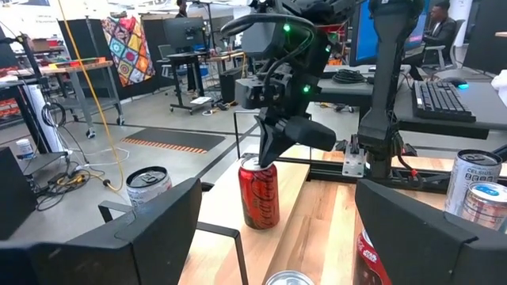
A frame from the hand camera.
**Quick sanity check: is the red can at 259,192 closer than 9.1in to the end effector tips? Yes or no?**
No.

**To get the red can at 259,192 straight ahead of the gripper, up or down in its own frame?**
Down.

